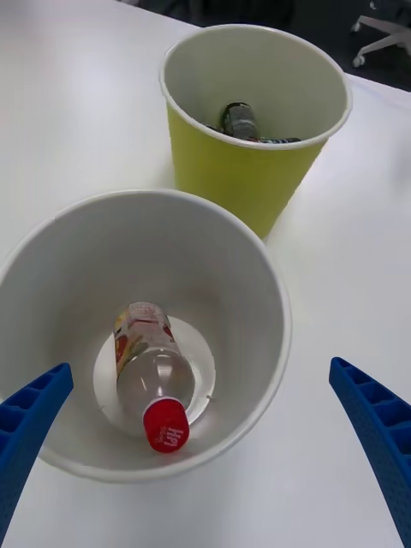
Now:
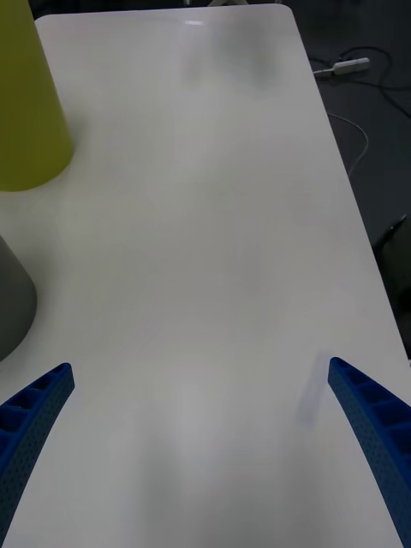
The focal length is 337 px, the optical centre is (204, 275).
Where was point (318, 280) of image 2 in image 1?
out of view
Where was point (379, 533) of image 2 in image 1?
out of view
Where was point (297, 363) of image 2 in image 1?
out of view
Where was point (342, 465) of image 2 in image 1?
out of view
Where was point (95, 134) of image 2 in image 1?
[295, 214]
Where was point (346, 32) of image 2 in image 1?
out of view
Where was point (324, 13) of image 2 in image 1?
out of view
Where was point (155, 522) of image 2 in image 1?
out of view
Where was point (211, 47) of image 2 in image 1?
out of view
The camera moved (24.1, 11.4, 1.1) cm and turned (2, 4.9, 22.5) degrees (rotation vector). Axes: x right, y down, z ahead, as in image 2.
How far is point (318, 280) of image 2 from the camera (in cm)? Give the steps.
Match in image 1: out of view, so can't triangulate
Depth ≈ 41.6 cm
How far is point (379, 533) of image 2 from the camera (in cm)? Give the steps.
Match in image 1: out of view, so can't triangulate
Depth ≈ 29.2 cm
